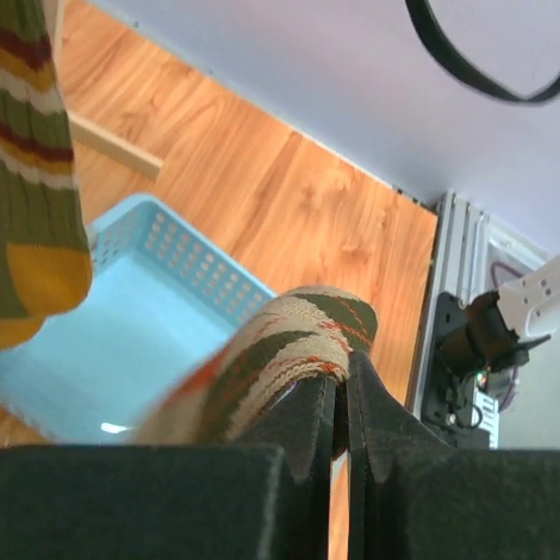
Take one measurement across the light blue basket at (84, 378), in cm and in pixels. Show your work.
Real size ≈ 21.2 cm
Edges: (10, 412), (196, 230)
Size in the image = sqrt((196 - 10)^2 + (412 - 230)^2) = 260 px
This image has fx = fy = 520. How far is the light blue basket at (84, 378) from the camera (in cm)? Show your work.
Depth = focal length * real size / size in the image = 520 * 21.2 / 260 = 42.4 cm
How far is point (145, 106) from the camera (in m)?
0.633
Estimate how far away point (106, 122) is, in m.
0.594
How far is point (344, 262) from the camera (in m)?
0.677
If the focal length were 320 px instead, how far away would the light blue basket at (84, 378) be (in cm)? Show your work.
Depth = focal length * real size / size in the image = 320 * 21.2 / 260 = 26.1 cm
